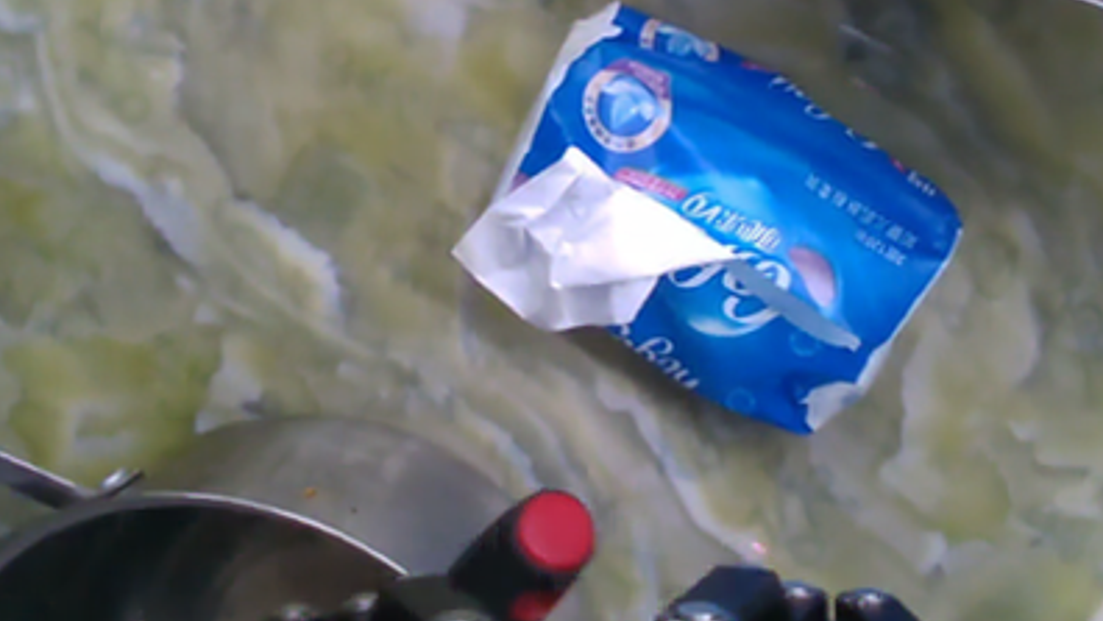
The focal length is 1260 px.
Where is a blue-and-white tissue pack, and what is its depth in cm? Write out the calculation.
Position in the image: (706, 224)
Opposite edges: (525, 129), (899, 328)
Span in pixels = √((899 − 525)² + (328 − 129)²) = 424 px
True span ≈ 14.2 cm
Depth = focal length × true span ÷ span in pixels = 1260 × 14.2 ÷ 424 = 42.2 cm
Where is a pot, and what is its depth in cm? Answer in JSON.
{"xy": [62, 602], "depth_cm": 45.3}
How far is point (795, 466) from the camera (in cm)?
49.2
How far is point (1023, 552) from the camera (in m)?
0.492
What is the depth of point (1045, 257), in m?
0.465
